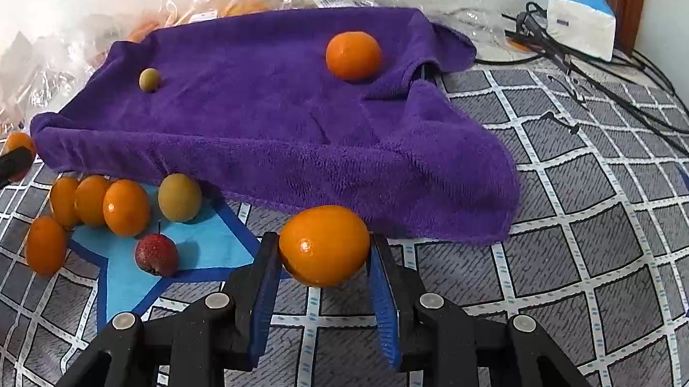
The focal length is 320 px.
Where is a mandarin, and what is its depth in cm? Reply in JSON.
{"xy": [352, 55], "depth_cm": 21.4}
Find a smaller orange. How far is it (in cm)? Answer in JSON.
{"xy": [324, 246], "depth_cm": 10.1}
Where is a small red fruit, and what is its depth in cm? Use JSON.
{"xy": [156, 254], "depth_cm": 13.4}
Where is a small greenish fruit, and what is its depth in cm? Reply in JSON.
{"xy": [149, 79], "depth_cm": 27.2}
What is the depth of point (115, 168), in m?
0.189
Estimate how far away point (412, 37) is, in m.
0.228
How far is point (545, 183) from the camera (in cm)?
14.3
